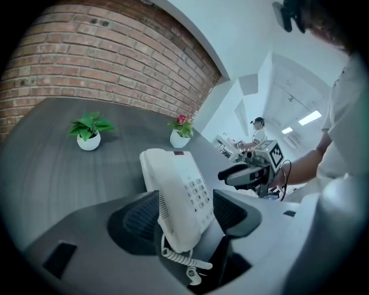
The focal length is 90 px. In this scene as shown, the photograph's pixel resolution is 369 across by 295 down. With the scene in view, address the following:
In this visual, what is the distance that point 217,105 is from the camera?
32.89 inches

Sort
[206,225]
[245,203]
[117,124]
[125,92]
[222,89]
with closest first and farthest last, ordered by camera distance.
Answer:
[245,203], [206,225], [117,124], [125,92], [222,89]

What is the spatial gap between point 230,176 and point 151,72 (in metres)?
0.708

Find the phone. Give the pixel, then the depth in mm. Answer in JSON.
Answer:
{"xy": [179, 184], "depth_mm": 157}

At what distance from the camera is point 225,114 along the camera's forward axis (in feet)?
3.231

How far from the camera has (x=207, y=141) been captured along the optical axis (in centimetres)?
79.6

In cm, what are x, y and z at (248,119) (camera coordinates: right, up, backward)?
(165.4, 75.6, -190.8)

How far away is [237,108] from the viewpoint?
58.54 inches

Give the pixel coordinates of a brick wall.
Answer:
(86, 64)

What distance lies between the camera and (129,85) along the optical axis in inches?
16.81

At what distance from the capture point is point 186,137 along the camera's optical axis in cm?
38.7

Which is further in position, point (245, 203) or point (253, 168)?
point (253, 168)

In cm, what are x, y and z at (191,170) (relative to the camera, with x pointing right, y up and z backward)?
(1.9, -6.2, -23.4)

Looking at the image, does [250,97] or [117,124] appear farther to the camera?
[250,97]

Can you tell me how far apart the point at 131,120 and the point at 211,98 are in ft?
2.792

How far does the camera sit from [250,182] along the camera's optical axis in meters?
0.172

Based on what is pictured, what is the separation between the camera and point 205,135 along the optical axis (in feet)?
3.390

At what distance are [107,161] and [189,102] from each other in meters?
0.844

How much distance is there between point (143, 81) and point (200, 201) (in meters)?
0.709
